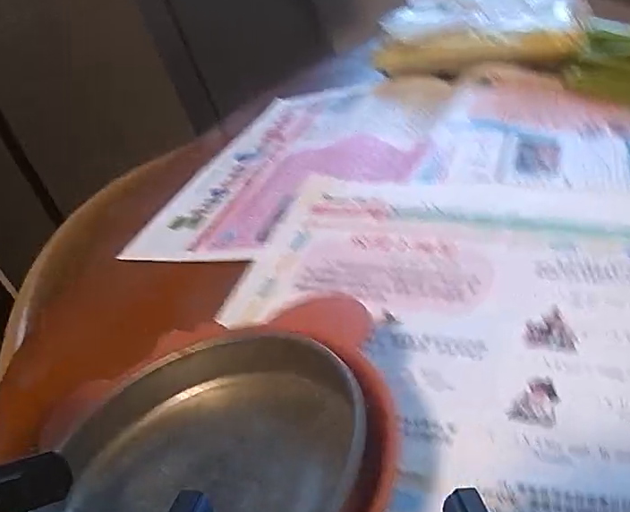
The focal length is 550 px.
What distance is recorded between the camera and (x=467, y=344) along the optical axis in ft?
0.755

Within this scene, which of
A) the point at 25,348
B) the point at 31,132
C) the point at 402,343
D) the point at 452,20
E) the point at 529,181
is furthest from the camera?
the point at 31,132

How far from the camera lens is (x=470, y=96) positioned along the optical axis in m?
0.423

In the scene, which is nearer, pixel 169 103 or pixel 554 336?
pixel 554 336

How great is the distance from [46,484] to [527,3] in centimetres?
55.8

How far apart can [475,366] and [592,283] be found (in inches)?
2.90

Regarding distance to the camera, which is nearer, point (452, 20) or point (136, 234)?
point (136, 234)

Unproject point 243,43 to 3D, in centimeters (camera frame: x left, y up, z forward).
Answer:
(14.1, 43.1, 103.9)

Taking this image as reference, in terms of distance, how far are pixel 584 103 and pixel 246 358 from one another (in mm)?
339

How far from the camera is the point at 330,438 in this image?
0.170 m

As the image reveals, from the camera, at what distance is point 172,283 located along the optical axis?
346mm

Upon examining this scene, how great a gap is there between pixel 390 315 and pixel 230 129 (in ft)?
1.171

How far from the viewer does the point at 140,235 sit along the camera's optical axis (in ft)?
1.378

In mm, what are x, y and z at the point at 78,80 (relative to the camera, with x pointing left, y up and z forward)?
(424, 335, 900)

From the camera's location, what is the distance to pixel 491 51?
1.470ft

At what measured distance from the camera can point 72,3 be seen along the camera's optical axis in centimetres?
79.3

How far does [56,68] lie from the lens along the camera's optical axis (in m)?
0.897

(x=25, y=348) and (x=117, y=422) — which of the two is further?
(x=25, y=348)

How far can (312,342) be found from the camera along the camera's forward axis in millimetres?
194

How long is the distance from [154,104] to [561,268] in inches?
31.26

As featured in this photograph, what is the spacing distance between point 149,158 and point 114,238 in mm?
583

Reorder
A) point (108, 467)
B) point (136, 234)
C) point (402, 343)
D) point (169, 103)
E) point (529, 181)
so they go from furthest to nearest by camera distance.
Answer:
point (169, 103), point (136, 234), point (529, 181), point (402, 343), point (108, 467)

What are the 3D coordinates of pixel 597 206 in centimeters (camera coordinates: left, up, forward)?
(-15.7, 3.3, 27.9)
